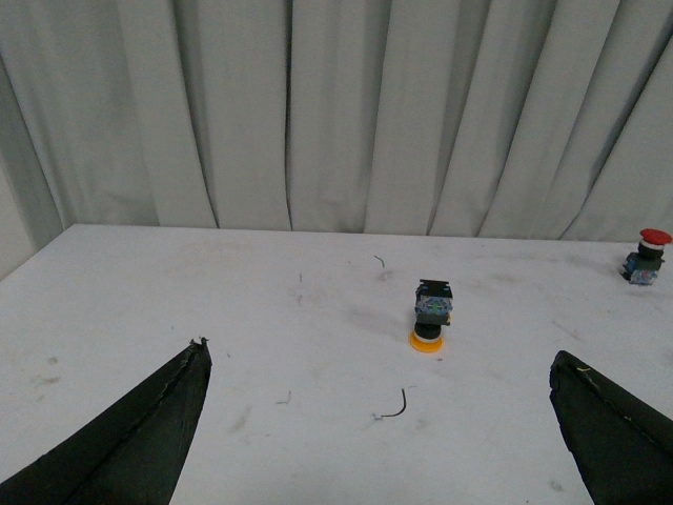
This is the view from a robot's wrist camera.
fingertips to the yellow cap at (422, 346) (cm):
8.8 to the right, 25.4 down, 28.4 forward
